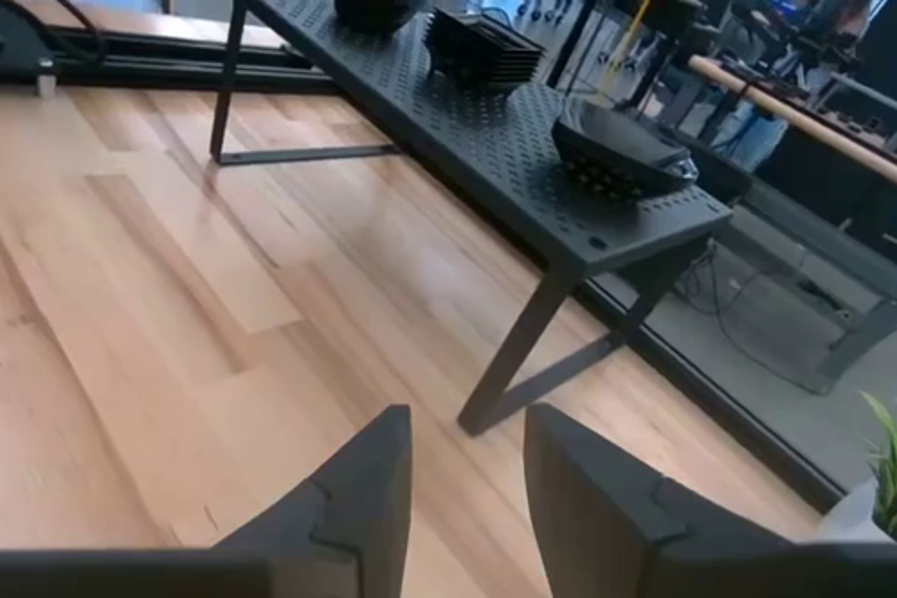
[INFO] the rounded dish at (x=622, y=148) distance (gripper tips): 28.3 cm
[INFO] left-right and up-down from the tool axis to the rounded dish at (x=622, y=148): 10.8 cm right; 3.5 cm up
